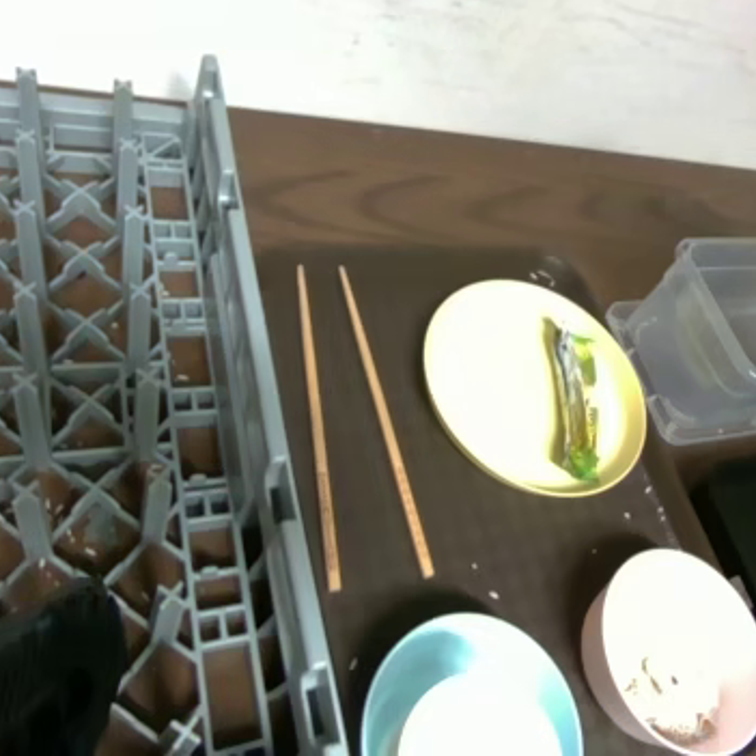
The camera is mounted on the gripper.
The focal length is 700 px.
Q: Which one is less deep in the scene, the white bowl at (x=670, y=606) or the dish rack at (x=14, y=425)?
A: the dish rack
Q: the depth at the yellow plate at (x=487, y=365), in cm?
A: around 53.5 centimetres
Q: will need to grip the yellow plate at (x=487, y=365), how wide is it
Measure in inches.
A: around 7.3 inches
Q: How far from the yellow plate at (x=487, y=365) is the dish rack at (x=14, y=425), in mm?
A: around 313 millimetres
